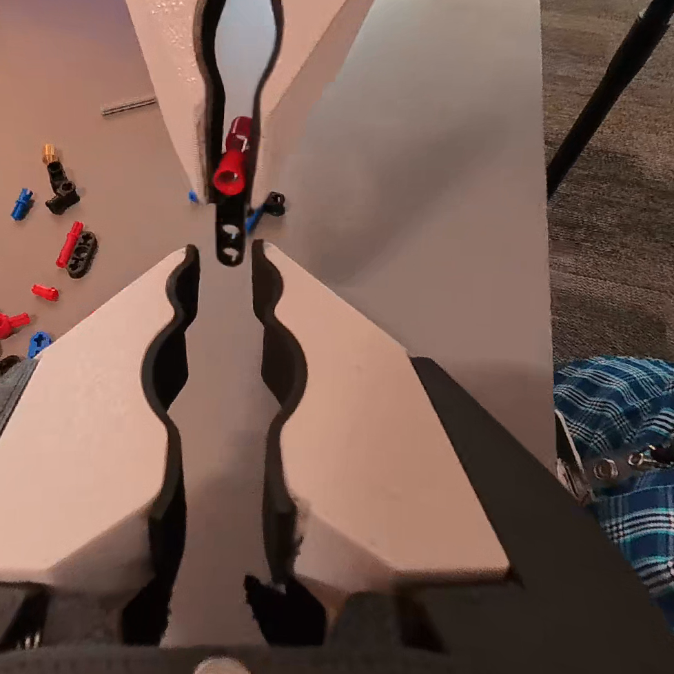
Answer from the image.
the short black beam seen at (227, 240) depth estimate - 14.0 centimetres
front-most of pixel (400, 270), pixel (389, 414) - pixel (389, 414)
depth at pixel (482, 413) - 9.1 centimetres
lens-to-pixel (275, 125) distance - 12.2 centimetres
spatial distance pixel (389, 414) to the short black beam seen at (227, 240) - 7.3 centimetres
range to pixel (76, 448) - 7.3 centimetres
